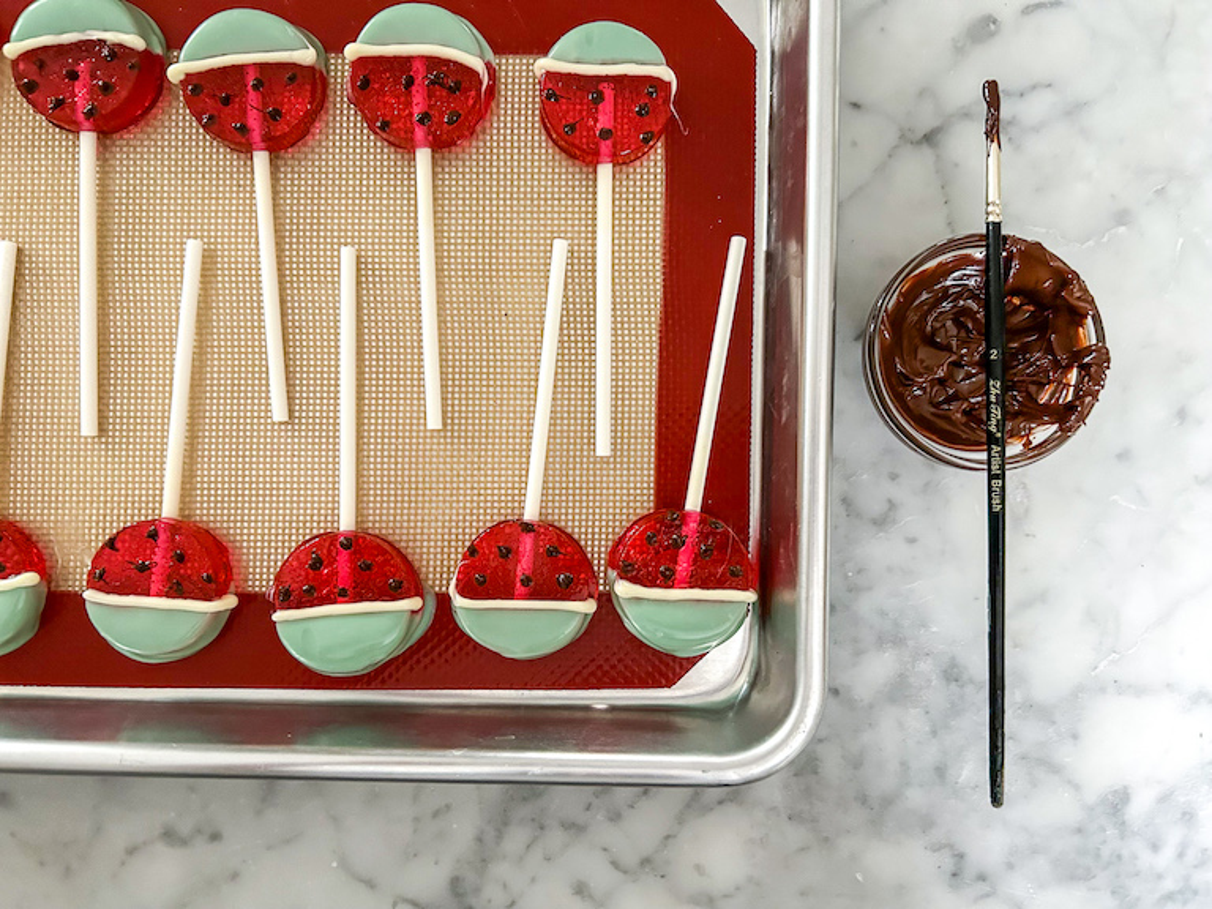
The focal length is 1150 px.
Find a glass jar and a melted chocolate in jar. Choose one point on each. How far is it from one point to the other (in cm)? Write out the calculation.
Glass jar: pixel (905, 420), depth ≈ 31.1 cm
Melted chocolate in jar: pixel (958, 347), depth ≈ 30.4 cm
Gap across the image ≈ 2.3 cm
Depth gap = 31.1 − 30.4 = 0.7 cm
Straight-line distance = √(gap across the image² + depth gap²) = √(2.3² + 0.7²) = 2.4 cm
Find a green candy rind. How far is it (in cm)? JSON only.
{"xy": [354, 638], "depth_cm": 31.0}
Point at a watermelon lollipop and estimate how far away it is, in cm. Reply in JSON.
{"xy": [605, 136], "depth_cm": 31.8}
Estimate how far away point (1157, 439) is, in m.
0.348
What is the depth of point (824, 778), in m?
0.349
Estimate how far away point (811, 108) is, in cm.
31.3
